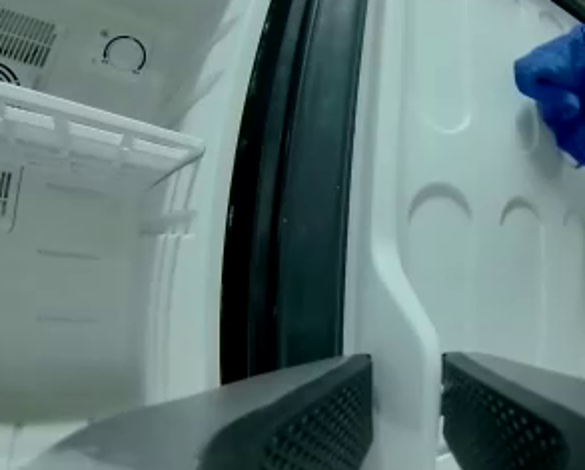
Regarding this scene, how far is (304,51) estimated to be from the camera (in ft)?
0.403

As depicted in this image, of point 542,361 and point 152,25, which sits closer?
point 542,361

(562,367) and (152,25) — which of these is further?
(152,25)

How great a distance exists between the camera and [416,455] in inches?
3.80

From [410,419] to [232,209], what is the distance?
0.121 metres

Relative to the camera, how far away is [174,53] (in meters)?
0.319

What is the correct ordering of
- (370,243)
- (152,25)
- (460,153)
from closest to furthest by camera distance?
(370,243)
(460,153)
(152,25)

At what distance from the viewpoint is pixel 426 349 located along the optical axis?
0.097 m

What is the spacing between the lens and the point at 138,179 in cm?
26.4

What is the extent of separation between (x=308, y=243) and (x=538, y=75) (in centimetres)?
16.0

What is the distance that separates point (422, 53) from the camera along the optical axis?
0.457 ft

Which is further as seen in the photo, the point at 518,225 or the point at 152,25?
the point at 152,25

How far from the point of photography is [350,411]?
0.102m

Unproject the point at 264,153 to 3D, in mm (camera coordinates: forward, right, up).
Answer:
(129, -13, 34)

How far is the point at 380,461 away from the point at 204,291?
4.29 inches

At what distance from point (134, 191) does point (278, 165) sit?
244 mm

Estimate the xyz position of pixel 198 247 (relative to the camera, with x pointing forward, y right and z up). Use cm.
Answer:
(15.8, -4.7, -0.6)

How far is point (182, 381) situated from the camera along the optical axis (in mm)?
170

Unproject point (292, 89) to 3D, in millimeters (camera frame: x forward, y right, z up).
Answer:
(125, -3, 63)

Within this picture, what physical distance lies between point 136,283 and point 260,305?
8.27 inches

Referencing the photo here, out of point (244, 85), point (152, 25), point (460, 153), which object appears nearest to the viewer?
point (460, 153)

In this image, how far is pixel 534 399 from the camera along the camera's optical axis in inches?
2.33

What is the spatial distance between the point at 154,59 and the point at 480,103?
343 millimetres
